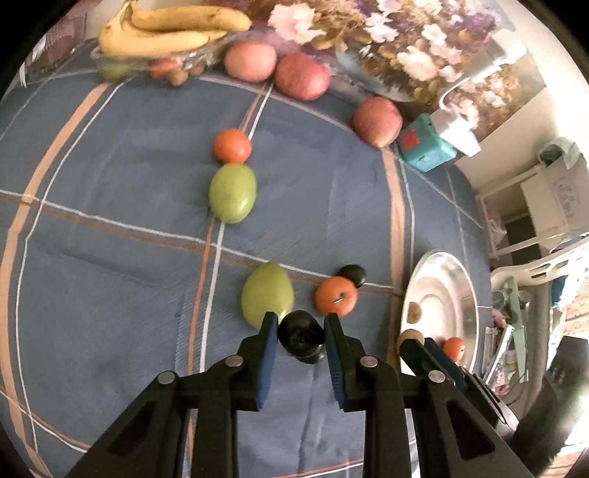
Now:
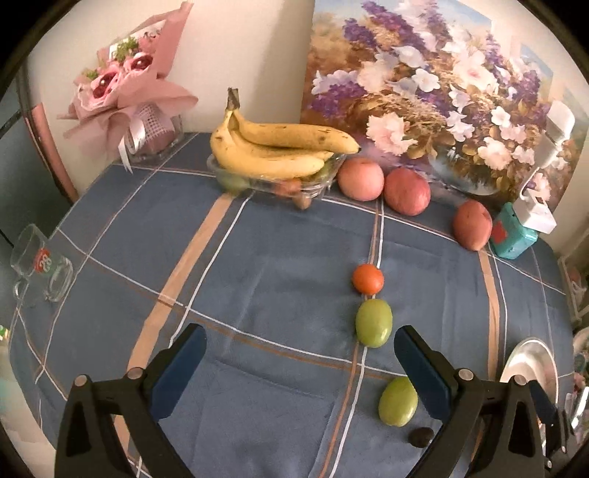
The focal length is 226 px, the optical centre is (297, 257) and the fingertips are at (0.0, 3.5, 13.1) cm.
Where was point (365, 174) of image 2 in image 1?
[254, 52]
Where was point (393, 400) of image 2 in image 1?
[259, 293]
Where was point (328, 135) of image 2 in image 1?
[219, 12]
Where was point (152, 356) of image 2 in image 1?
[13, 265]
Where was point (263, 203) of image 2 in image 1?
[137, 85]
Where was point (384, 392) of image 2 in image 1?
[247, 283]
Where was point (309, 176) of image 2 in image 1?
[189, 51]
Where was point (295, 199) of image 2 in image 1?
[169, 75]
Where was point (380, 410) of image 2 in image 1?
[244, 308]
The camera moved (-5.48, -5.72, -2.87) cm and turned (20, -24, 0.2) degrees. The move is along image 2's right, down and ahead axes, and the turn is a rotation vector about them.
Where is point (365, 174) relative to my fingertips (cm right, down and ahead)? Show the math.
Match in image 1: (254, 52)
Lens distortion: too large to triangulate
Depth by eye ≈ 30.8 cm
Right of the camera ≈ 10.1 cm
Down from the camera ≈ -12.4 cm
From the fingertips = (right, down, depth) - fingertips = (10.1, -12.4, 30.8) - (0.0, 3.5, 13.1) = (10.1, -15.9, 17.7) cm
Would the fingertips close on that exact spot? no
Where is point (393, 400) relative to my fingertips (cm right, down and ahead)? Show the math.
Match in image 1: (259, 293)
Lens distortion: too large to triangulate
Depth by eye ≈ 16.7 cm
Right of the camera ≈ 8.9 cm
Down from the camera ≈ 13.3 cm
From the fingertips = (right, down, depth) - fingertips = (8.9, 13.3, 16.7) - (0.0, 3.5, 13.1) = (8.9, 9.8, 3.6) cm
Would the fingertips close on that exact spot? no
